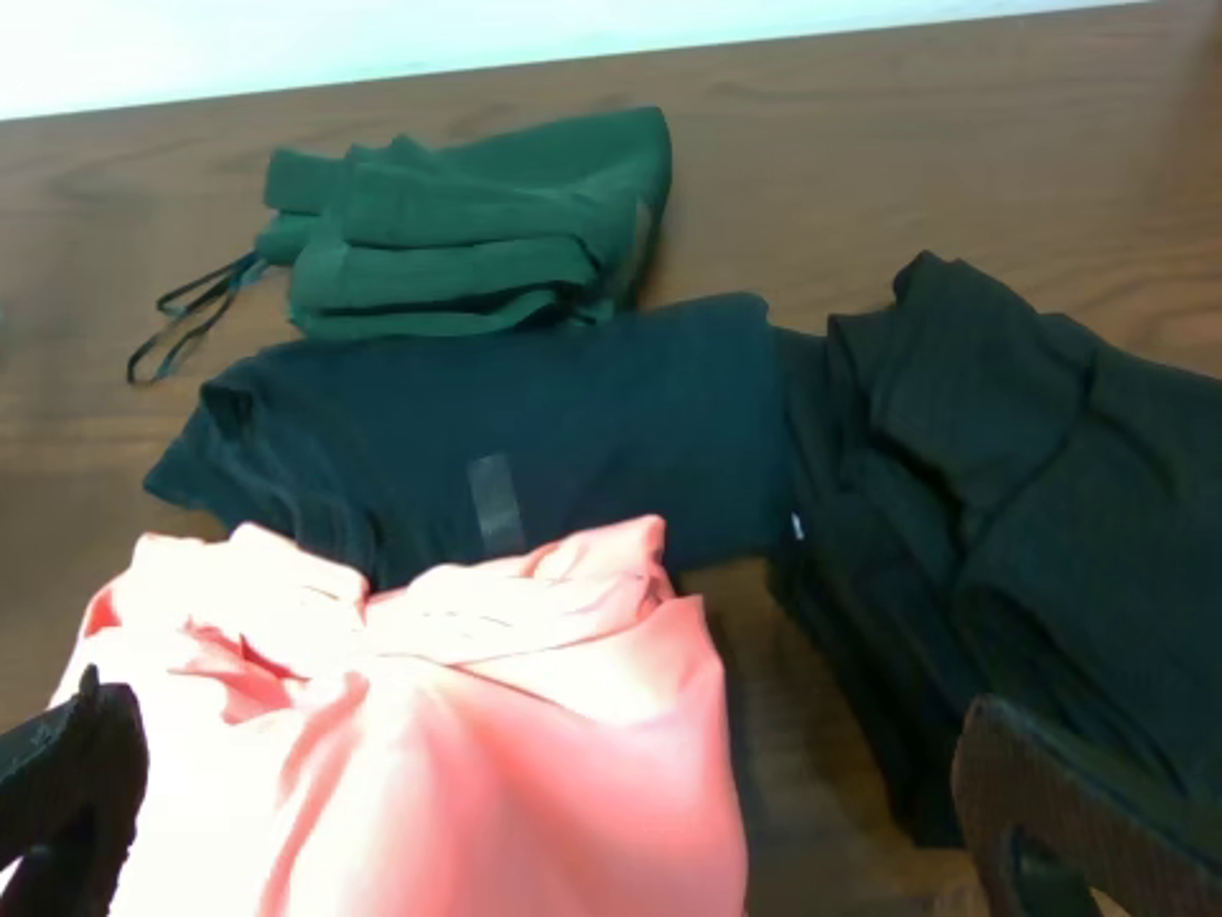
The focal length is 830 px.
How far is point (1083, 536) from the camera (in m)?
0.200
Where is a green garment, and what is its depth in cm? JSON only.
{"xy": [479, 238], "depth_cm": 30.0}
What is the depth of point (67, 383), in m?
0.356
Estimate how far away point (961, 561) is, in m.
0.198
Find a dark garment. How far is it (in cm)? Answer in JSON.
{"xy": [428, 454], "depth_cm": 26.1}
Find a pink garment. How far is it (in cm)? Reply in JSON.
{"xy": [439, 750], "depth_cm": 19.2}
